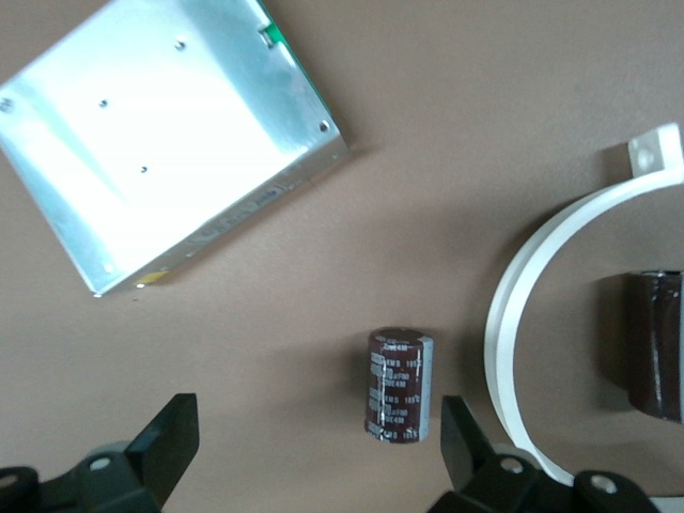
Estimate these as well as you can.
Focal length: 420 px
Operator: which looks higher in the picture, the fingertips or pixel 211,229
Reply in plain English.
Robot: Pixel 211,229 is higher in the picture.
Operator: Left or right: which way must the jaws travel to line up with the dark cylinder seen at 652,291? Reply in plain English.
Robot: Easy: right.
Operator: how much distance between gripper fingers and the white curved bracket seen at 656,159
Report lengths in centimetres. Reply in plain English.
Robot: 17.5 cm, roughly.
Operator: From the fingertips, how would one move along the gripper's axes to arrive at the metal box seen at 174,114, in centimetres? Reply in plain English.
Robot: I'd say 6.1 cm to the left, 12.2 cm up and 1.9 cm forward.
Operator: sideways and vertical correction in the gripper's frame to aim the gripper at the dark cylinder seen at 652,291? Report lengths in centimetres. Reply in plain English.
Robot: Aligning the claw with the dark cylinder seen at 652,291 in the gripper's own frame takes 14.1 cm to the right and 4.8 cm up.
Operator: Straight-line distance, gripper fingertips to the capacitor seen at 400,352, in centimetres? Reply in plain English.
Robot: Something like 4.4 cm.
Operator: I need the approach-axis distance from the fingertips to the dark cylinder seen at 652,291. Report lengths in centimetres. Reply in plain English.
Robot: 1.5 cm forward.
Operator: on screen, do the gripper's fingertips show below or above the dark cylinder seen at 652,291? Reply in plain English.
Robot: In the photo, the gripper's fingertips are below the dark cylinder seen at 652,291.
